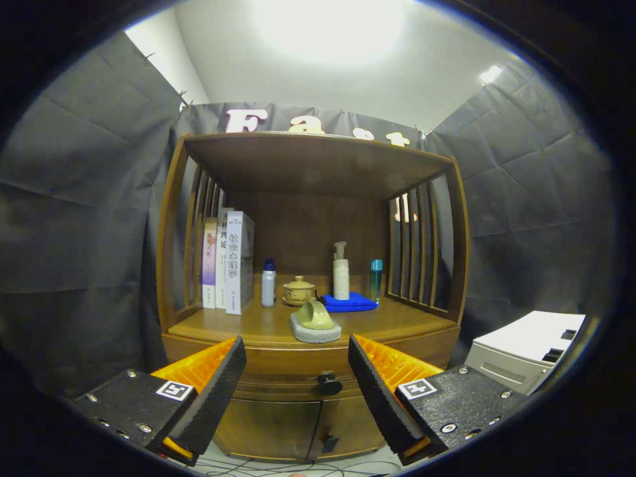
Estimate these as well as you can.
**Question:** Tell me the distance from the camera to the spot at pixel (190, 272). (Unit: cm)
**Answer:** 38.3 cm.

**Question:** Tell me the distance from the camera to the spot at pixel (366, 281). (Unit: cm)
**Answer:** 69.1 cm.

**Question:** Tell me the distance from the camera to the spot at pixel (240, 315). (Unit: cm)
**Answer:** 41.1 cm.

**Question:** Tell me the distance from the camera to the spot at pixel (156, 149). (Unit: cm)
**Answer:** 83.0 cm.

**Question:** Tell me the distance from the camera to the spot at pixel (311, 336). (Unit: cm)
**Answer:** 30.1 cm.

**Question:** Tell me the distance from the camera to the spot at pixel (283, 174). (Unit: cm)
**Answer:** 50.4 cm.

